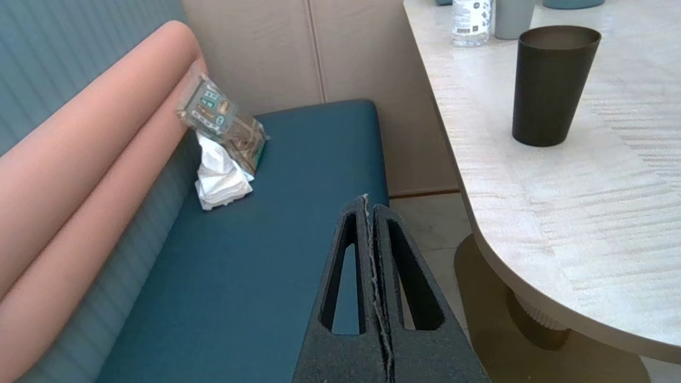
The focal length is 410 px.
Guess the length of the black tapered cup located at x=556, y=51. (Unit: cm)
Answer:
12.9 centimeters
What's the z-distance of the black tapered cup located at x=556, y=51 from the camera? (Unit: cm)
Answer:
39.4 centimeters
